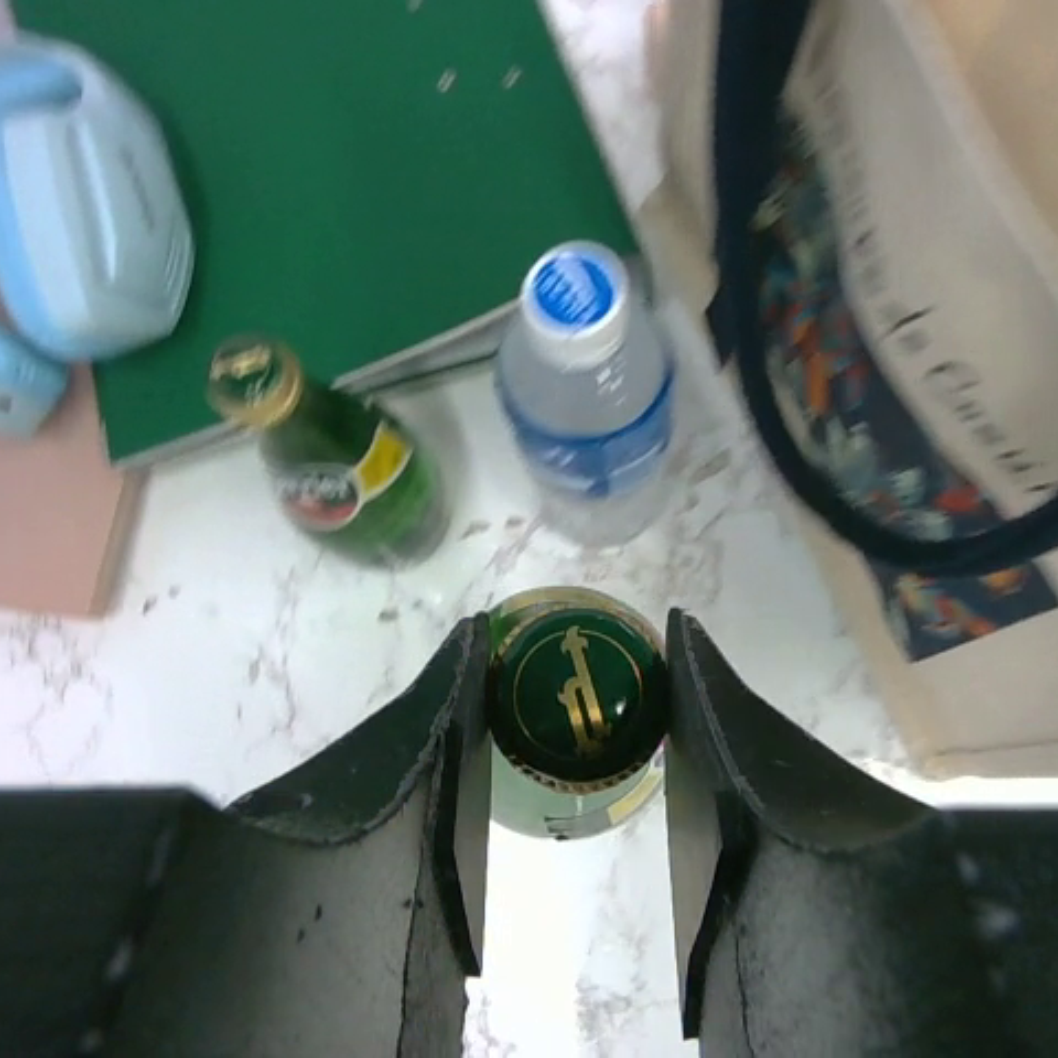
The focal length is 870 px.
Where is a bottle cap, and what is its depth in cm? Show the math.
Location: (574, 303)
Edges: (575, 243), (575, 369)
Apparent size = 369 - 243 = 126 px
Real size ≈ 3.6 cm
Depth = focal length × real size / apparent size = 870 × 3.6 / 126 = 24.9 cm
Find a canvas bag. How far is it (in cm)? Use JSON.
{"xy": [990, 221], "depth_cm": 20.2}
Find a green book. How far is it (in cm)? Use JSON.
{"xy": [384, 155], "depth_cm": 43.5}
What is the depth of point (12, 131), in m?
0.36
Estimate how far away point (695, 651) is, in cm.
12.1
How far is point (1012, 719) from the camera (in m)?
0.31
